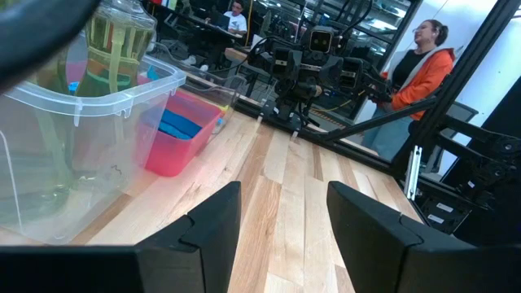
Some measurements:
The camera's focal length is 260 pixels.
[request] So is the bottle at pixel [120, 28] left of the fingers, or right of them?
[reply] left
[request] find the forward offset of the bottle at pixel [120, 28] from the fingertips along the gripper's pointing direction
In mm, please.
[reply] 166
